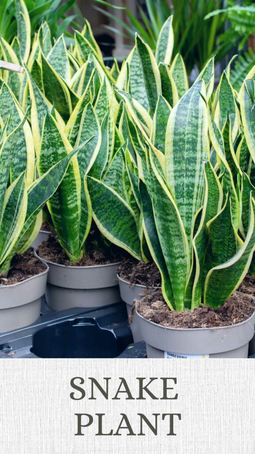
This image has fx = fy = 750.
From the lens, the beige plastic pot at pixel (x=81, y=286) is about 110.6 cm away.
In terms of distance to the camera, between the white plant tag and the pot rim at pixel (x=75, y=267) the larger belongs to the pot rim.
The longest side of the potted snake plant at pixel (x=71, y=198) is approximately 40.3 cm.
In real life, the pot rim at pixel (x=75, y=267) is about 12.4 cm long.
